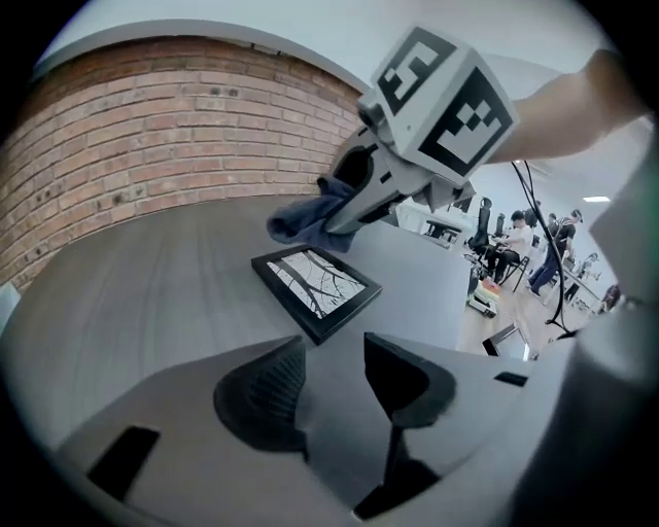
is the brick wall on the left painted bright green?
no, the brick wall is a reddish-tan colour, not green.
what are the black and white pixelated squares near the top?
printed fiducial markers
What distance separates the spot at column 200, row 201 from the camera? I need it in centimetres. Digits only.
48.7
quick q: the spot at column 209, row 141 under 90 centimeters from the cam? (Y/N)
Y
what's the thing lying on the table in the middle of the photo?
it's a black picture frame with a picture of bare branches in it.
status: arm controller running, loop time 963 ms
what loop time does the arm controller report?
the arm controller reports a loop time of 963 ms.
Distance from camera to the bunched dark blue cloth at column 306, row 216: does it exceed 39 centimeters? (Y/N)
N
Which is the closer of the two, the spot at column 390, row 296 or the spot at column 464, row 340?
spot at column 390, row 296
